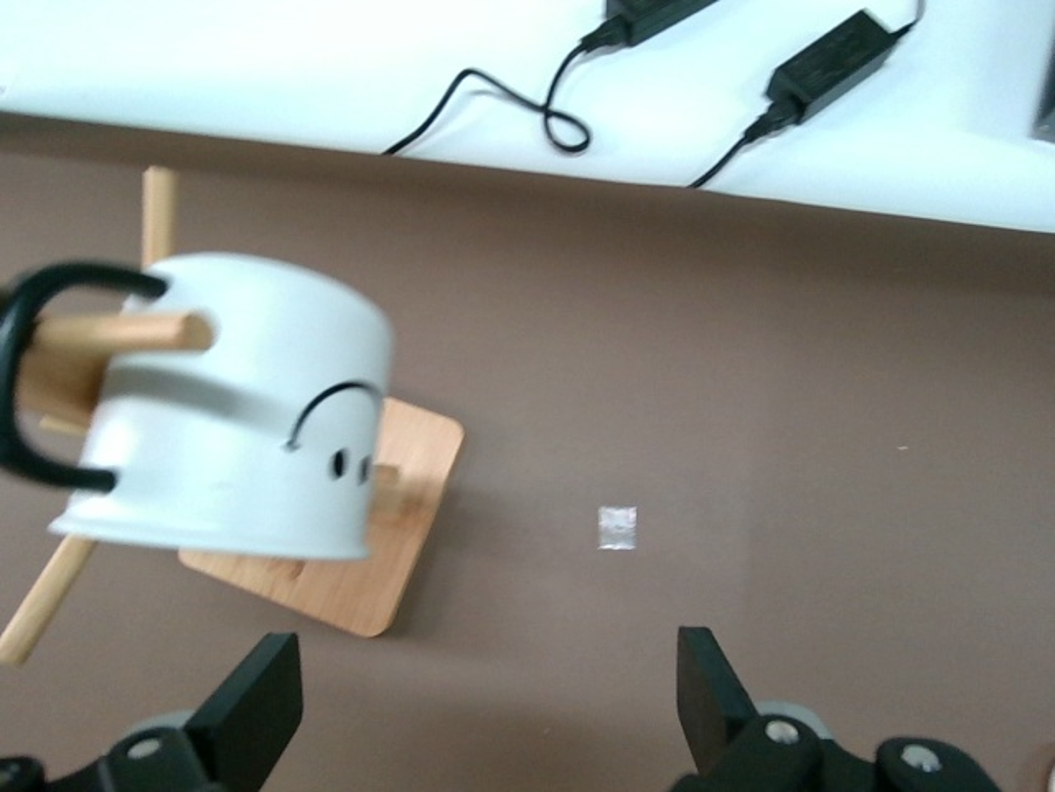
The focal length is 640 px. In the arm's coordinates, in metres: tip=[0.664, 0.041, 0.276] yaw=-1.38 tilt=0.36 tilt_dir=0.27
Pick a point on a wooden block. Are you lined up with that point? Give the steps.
Wooden block: at (353, 594)
Where the gripper would land: (533, 605)
Error right in the image ≈ -0.121 m
Error up in the image ≈ 0.009 m
Image right, in the arm's axes = (cos(yaw), sin(yaw)) = (cos(-1.38), sin(-1.38)) = (0.190, -0.982)
Image up, in the arm's axes = (-sin(yaw), cos(yaw)) = (0.982, 0.190)
Move = error right × image right + error up × image up = -0.121 × (0.190, -0.982) + 0.009 × (0.982, 0.190) = (-0.014, 0.121) m
Target = tip + move = (0.664, 0.041) + (-0.014, 0.121) = (0.650, 0.162) m
Distance to move = √((-0.014)² + 0.121²) = 0.122 m
Lined up (within 0.02 m)? 0.122 ≥ 0.02, so no
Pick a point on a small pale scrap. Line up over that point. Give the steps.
Small pale scrap: at (617, 520)
Where the gripper would land: (533, 605)
Error right in the image ≈ 0.061 m
Error up in the image ≈ 0.056 m
Image right, in the arm's axes = (cos(yaw), sin(yaw)) = (cos(-1.38), sin(-1.38)) = (0.190, -0.982)
Image up, in the arm's axes = (-sin(yaw), cos(yaw)) = (0.982, 0.190)
Move = error right × image right + error up × image up = 0.061 × (0.190, -0.982) + 0.056 × (0.982, 0.190) = (0.067, -0.049) m
Target = tip + move = (0.664, 0.041) + (0.067, -0.049) = (0.731, -0.008) m
Distance to move = √(0.067² + (-0.049)²) = 0.083 m
Already lined up (within 0.02 m)? 0.083 ≥ 0.02, so no
